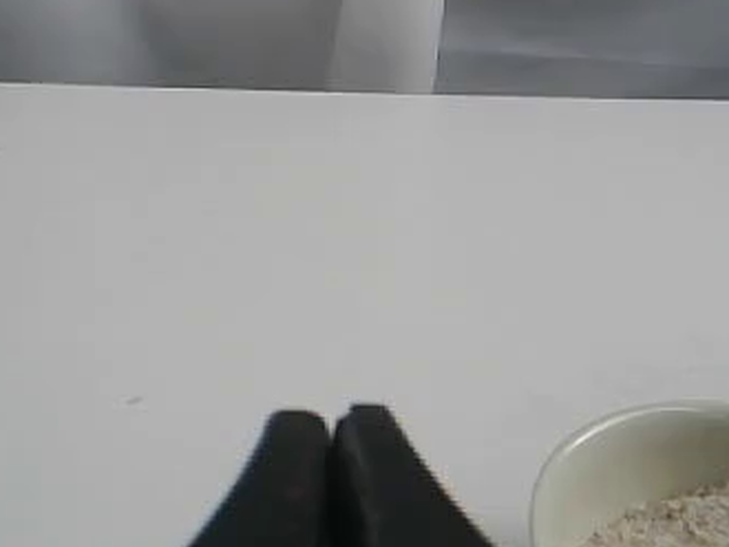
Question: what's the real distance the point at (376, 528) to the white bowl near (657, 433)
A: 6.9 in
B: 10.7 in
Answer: B: 10.7 in

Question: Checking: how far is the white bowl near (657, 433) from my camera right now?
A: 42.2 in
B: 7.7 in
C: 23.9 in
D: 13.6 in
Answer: D: 13.6 in

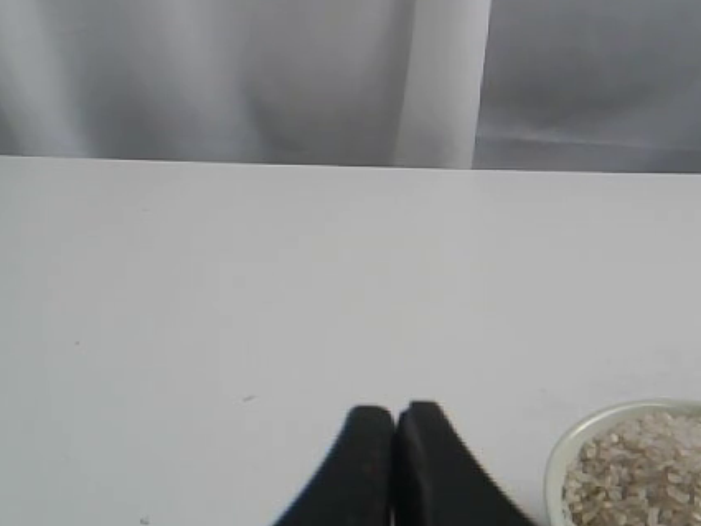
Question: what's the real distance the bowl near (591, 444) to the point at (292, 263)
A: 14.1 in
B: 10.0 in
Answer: B: 10.0 in

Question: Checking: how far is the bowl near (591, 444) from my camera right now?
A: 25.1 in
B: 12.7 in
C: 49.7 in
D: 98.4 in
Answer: B: 12.7 in

